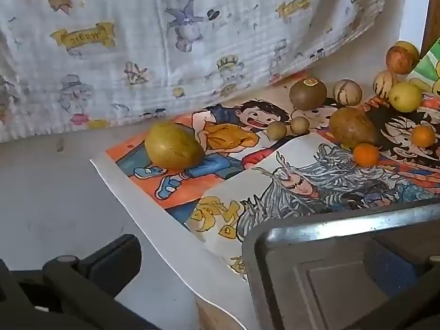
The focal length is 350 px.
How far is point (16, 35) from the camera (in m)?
0.29
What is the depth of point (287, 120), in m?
0.54
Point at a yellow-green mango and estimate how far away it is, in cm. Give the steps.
Position in the image: (172, 147)
Opposite edges: (160, 122), (184, 170)
Span in pixels = √((184 − 160)² + (170 − 122)²) = 54 px
Actual span ≈ 6.3 cm
Distance = focal length × actual span / span in pixels = 350 × 6.3 / 54 = 40.8 cm
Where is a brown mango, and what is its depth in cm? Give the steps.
Position in the image: (352, 126)
Opposite edges: (337, 111), (364, 143)
Span in pixels = √((364 − 337)² + (143 − 111)²) = 42 px
Actual span ≈ 5.7 cm
Distance = focal length × actual span / span in pixels = 350 × 5.7 / 42 = 47.5 cm
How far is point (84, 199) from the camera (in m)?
0.45
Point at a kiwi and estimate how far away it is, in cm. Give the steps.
Position in the image: (307, 93)
Opposite edges: (303, 78), (313, 109)
Span in pixels = √((313 − 303)² + (109 − 78)²) = 33 px
Actual span ≈ 5.2 cm
Distance = focal length × actual span / span in pixels = 350 × 5.2 / 33 = 55.2 cm
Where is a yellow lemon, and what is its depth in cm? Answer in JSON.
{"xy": [405, 95], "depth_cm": 54.9}
